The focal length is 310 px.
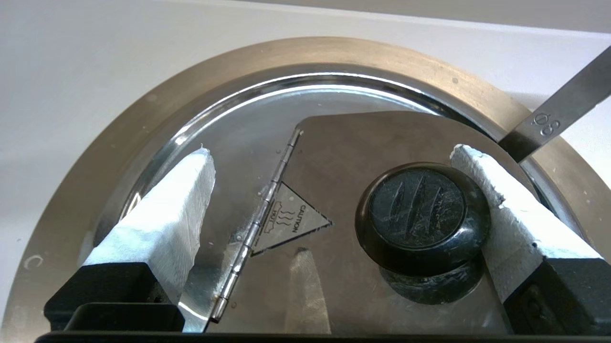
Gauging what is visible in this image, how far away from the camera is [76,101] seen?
0.184 meters

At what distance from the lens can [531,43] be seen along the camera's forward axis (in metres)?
0.234

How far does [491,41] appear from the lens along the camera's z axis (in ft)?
0.764

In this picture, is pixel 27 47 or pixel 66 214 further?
pixel 27 47

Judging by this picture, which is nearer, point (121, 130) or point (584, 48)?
point (121, 130)

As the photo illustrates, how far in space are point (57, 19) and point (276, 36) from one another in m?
0.156

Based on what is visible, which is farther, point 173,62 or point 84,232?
point 173,62

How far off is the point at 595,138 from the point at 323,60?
0.582 ft

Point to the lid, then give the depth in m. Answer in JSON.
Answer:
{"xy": [248, 118], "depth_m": 0.177}

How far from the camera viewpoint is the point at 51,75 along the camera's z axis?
0.193m

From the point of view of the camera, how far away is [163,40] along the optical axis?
21.4 cm

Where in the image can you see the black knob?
[422,216]

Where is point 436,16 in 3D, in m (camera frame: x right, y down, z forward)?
(0.103, -0.126, 0.241)

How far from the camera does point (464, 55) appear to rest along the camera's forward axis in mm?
223

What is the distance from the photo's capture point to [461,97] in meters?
0.192

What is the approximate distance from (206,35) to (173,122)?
0.087m

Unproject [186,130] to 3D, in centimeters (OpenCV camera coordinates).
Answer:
(-6.4, -2.5, 16.8)

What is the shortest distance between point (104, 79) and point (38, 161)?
0.208 ft

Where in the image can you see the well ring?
(143, 109)

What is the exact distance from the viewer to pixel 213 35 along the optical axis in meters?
0.219
